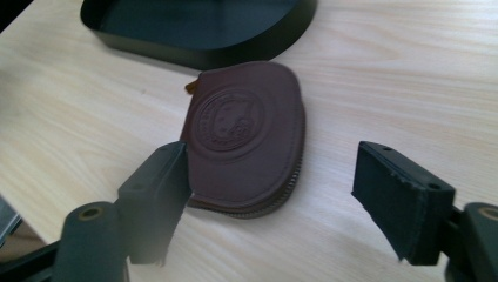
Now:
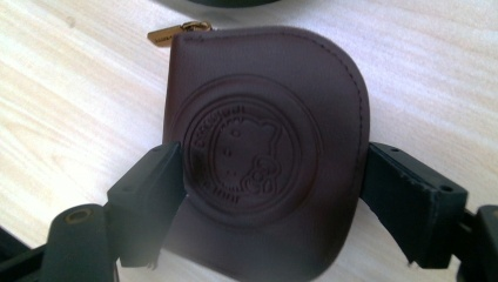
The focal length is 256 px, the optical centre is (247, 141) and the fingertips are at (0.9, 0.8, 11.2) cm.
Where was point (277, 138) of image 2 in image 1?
[251, 107]
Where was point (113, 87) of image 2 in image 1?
[157, 120]
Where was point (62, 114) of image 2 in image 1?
[120, 140]
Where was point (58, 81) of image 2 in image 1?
[124, 122]
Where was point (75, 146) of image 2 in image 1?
[121, 158]
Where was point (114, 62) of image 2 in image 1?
[162, 107]
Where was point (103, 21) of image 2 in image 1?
[162, 88]
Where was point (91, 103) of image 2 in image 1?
[140, 131]
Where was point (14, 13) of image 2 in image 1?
[112, 92]
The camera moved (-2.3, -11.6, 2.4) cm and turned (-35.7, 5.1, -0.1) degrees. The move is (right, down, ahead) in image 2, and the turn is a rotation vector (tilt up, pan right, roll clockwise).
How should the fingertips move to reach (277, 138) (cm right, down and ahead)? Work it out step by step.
In image 1: (251, 107)
Lens distortion: small
Corrected for the turn = (251, 107) rotated by (35.7, -5.1, 0.1) degrees = (225, -101)
Shift in y = -101 - 138 = -239 px
Pixels from centre = -101 - 141 = -242 px
Depth = (focal length · move down - pixels from centre · move ahead) / shift = (256 · (-11.6) - (-242) · 2.4) / (-239) = (-2969.6 - (-580.8)) / (-239) = -2388.8 / (-239) = 10.0 cm
Right of the camera = (x - centre x) · depth / focal length = (277 - 247) · 10.0 / 256 = 1.2 cm
Down from the camera = (y - centre y) · depth / focal length = (138 - 141) · 10.0 / 256 = -0.1 cm
Offset = (right, down, depth) - fingertips = (1.2, -0.1, 10.0) - (0.9, 0.8, 11.2) = (0.3, -0.9, -1.2) cm
Between the fingers? maybe
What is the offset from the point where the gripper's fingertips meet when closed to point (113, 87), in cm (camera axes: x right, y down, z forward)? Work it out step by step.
In image 1: (157, 120)
Lens distortion: small
Corrected for the turn = (157, 120) rotated by (35.7, -5.1, 0.1) degrees = (96, -83)
Shift in y = -83 - 87 = -170 px
Pixels from centre = -83 - 141 = -224 px
Depth = (focal length · move down - pixels from centre · move ahead) / shift = (256 · (-11.6) - (-224) · 2.4) / (-170) = (-2969.6 - (-537.6)) / (-170) = -2432 / (-170) = 14.3 cm
Right of the camera = (x - centre x) · depth / focal length = (113 - 247) · 14.3 / 256 = -7.5 cm
Down from the camera = (y - centre y) · depth / focal length = (87 - 141) · 14.3 / 256 = -3.0 cm
Offset = (right, down, depth) - fingertips = (-7.5, -3.0, 14.3) - (0.9, 0.8, 11.2) = (-8.4, -3.8, 3.1) cm
Between the fingers? no
